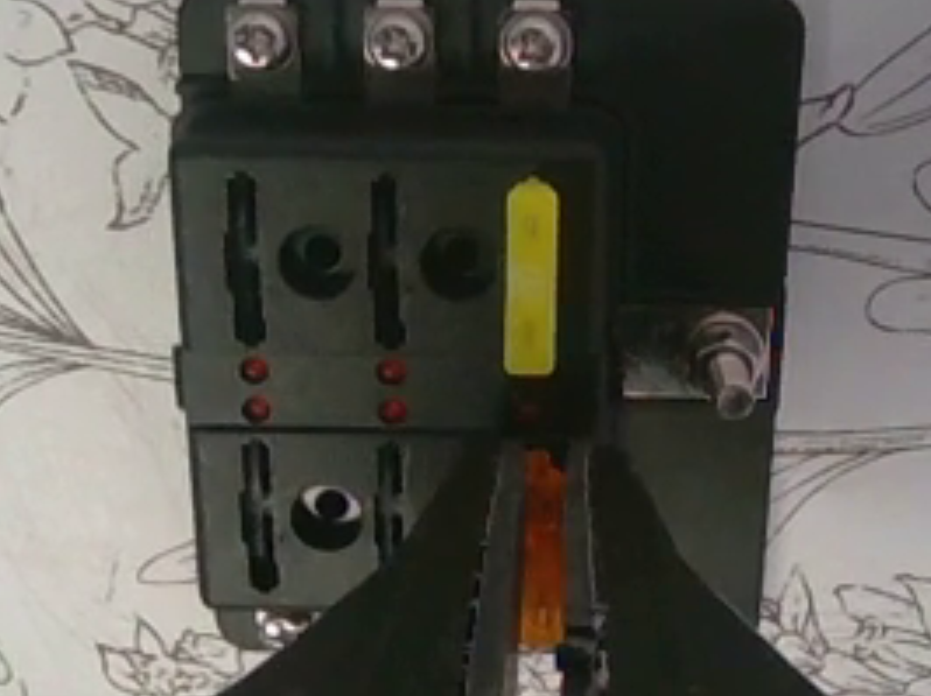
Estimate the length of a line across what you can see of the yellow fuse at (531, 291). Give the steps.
True size ≈ 2.2 cm
Opposite edges: (528, 376), (535, 180)
Apparent size = √((535 − 528)² + (376 − 180)²) = 196 px
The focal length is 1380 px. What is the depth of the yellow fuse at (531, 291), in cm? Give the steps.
Distance from the camera = focal length × true size ÷ apparent size = 1380 × 2.2 ÷ 196 = 15.5 cm
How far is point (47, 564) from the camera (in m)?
0.181
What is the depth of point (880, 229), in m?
0.167
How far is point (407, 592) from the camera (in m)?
0.099
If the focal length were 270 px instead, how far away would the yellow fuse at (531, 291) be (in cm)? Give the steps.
Distance from the camera = focal length × true size ÷ apparent size = 270 × 2.2 ÷ 196 = 3.0 cm
